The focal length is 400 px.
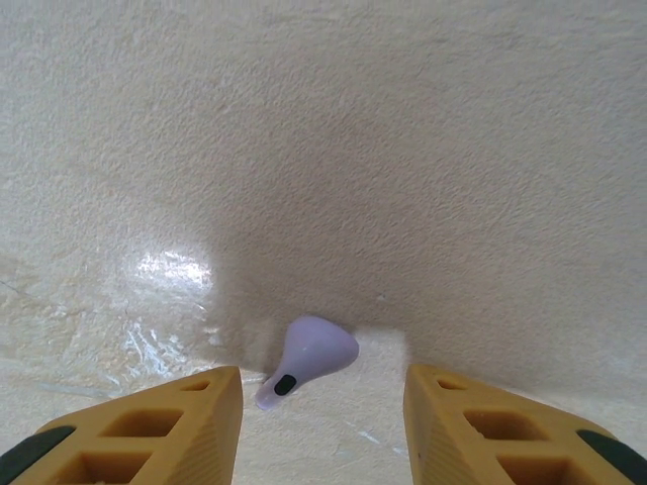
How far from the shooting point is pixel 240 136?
80 millimetres

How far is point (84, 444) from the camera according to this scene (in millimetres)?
60

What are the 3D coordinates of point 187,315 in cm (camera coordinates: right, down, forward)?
(-3.3, 1.9, 9.8)

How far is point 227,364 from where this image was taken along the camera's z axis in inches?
4.03

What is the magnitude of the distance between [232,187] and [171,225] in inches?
0.69

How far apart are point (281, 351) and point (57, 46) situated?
8.0 cm

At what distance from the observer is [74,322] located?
0.103 metres

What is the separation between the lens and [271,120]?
0.078 m

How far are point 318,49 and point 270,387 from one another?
2.93 inches

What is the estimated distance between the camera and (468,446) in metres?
0.060

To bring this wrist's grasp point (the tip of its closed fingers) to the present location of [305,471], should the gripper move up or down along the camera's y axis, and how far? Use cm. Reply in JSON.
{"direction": "down", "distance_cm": 3.3}

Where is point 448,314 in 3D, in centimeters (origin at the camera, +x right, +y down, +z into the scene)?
(2.9, 1.7, 9.0)

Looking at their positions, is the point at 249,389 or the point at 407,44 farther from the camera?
the point at 249,389

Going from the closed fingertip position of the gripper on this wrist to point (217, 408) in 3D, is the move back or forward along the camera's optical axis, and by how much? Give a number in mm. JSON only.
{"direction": "back", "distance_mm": 19}

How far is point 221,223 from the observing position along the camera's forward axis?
0.287 ft

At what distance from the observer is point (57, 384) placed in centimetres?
11.2

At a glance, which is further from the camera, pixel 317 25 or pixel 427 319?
pixel 427 319

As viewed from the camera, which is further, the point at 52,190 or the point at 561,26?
the point at 52,190

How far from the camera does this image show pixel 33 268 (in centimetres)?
9.8

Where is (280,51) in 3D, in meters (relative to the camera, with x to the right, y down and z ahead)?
(-0.007, -0.035, 0.073)

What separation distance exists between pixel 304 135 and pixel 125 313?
6.4 cm

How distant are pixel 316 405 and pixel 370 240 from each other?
49mm

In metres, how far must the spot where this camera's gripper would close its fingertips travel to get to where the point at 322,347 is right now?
0.011

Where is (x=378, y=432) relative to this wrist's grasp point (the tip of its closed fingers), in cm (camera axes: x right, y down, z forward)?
(1.5, 1.8, 1.2)
